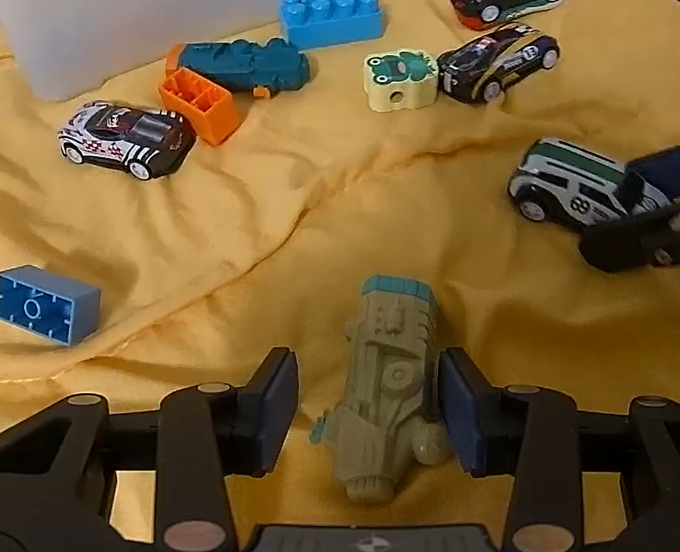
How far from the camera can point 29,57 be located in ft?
0.768

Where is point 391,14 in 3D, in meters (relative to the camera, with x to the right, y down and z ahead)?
(0.026, -0.134, 0.281)

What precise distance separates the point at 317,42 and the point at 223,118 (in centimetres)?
7.4

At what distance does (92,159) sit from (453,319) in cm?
15.7

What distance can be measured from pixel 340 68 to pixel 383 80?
0.037 meters

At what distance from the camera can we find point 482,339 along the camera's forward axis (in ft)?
0.532

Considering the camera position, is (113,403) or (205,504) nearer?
(205,504)

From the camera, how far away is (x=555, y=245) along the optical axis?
186mm

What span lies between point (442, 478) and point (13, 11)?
0.816ft

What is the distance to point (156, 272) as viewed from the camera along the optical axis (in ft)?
0.632

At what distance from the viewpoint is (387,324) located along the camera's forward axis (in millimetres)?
155

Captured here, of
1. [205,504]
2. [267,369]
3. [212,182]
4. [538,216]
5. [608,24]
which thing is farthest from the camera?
[608,24]

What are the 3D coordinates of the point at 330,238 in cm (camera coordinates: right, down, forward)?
(-0.3, -1.2, 19.4)

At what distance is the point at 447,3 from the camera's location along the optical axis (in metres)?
0.283

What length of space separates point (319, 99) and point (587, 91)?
0.385ft

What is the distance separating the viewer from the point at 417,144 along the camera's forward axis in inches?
8.38

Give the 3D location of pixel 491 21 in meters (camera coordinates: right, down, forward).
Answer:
(0.074, -0.125, 0.265)

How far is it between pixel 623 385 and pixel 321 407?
0.284ft

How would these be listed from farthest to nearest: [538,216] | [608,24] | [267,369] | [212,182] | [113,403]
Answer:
[608,24], [212,182], [538,216], [113,403], [267,369]

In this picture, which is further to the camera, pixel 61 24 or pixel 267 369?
pixel 61 24

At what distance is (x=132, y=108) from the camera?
224 millimetres

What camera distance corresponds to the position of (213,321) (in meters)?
0.180

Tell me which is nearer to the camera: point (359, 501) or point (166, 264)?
point (359, 501)
